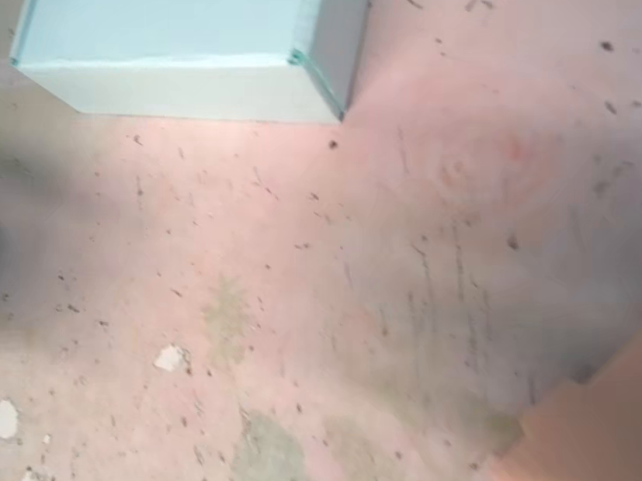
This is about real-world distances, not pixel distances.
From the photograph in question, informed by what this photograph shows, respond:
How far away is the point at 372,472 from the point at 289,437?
3.2cm

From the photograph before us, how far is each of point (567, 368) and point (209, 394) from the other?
5.01 inches

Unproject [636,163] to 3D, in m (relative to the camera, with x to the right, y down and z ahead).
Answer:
(0.095, -0.022, 0.169)

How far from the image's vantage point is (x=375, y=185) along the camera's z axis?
0.20 metres

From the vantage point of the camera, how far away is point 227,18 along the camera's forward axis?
0.621ft

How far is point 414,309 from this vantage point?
0.603 feet

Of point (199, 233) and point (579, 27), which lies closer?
point (579, 27)

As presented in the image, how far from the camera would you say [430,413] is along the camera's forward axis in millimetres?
175

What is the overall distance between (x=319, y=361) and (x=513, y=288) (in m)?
0.07

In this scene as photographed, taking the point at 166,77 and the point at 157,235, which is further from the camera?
the point at 157,235

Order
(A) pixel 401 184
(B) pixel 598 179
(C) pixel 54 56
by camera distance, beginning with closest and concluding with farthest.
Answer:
(B) pixel 598 179 < (A) pixel 401 184 < (C) pixel 54 56

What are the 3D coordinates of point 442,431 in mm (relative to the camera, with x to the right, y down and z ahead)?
(38, 58, 172)

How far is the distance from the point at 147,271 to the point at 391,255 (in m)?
0.11

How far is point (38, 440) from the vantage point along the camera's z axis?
0.764 ft

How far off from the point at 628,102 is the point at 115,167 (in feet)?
0.70

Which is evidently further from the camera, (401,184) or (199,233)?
(199,233)

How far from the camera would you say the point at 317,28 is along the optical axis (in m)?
0.18

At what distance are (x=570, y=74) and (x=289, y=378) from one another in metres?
0.14

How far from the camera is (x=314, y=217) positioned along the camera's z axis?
20.5 centimetres

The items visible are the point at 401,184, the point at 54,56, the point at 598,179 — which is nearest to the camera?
the point at 598,179

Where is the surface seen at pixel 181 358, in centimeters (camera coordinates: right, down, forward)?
(-5.9, 4.6, 21.4)

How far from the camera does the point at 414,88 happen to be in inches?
7.95

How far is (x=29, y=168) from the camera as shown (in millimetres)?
275
